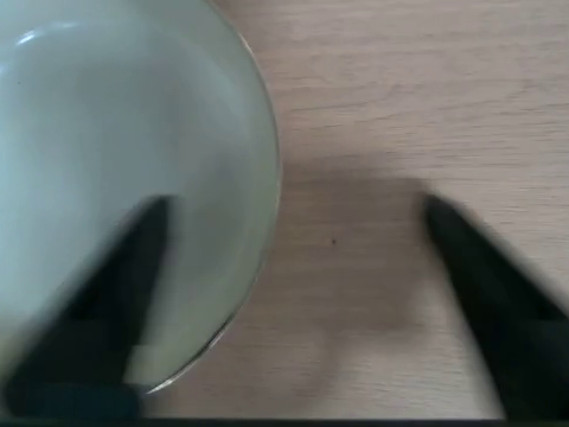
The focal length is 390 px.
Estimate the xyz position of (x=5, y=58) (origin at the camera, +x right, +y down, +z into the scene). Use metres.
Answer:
(-0.101, -0.056, 0.135)

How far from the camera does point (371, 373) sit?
0.118m

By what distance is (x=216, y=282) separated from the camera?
0.126 metres

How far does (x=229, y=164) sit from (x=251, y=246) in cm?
2.8

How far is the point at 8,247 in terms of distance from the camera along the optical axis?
0.440 feet

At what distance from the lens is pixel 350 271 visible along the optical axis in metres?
0.120

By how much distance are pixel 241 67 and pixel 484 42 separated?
82 mm

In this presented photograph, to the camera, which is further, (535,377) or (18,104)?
(18,104)

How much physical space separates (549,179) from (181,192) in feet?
0.382

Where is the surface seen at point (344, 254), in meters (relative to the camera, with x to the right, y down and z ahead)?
(0.019, 0.013, 0.121)

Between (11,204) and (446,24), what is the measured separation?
16.5 centimetres

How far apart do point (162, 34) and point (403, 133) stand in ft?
0.292

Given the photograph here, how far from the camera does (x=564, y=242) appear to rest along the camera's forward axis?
0.118m

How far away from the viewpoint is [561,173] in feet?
0.398

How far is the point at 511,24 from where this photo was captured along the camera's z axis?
13.1 cm

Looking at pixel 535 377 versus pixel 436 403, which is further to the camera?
pixel 436 403

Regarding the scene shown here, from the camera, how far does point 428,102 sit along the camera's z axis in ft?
0.419

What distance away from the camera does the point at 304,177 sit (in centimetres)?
12.6

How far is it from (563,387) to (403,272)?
0.180 ft

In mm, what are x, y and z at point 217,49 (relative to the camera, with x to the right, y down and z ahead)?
(-23, -56, 130)
